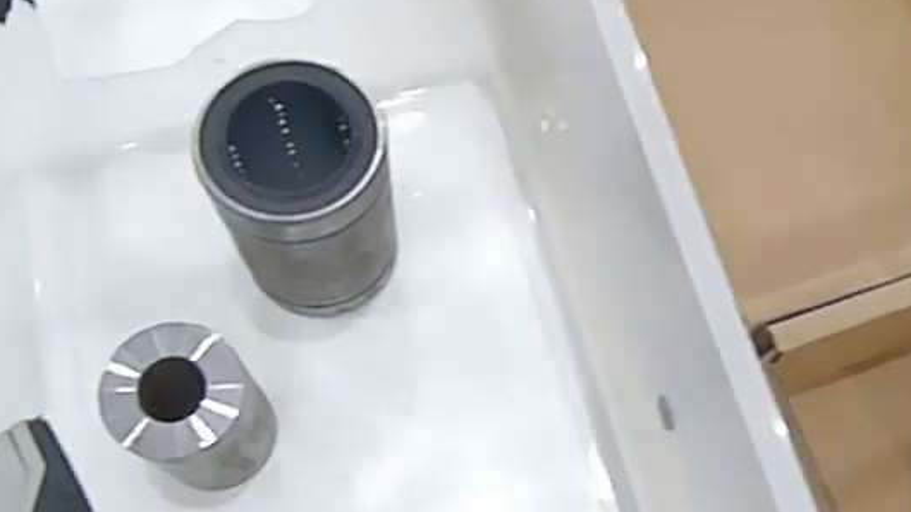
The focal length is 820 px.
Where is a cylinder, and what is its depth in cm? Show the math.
Pixel: (293, 153)
Edges: (251, 71), (366, 300)
Size in pixels = √((366 − 251)² + (300 − 71)²) = 256 px
Real size ≈ 7.5 cm
Distance = focal length × real size ÷ size in pixels = 820 × 7.5 ÷ 256 = 24.0 cm
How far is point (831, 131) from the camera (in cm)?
30.8
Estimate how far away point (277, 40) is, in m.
0.263
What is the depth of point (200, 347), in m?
0.220
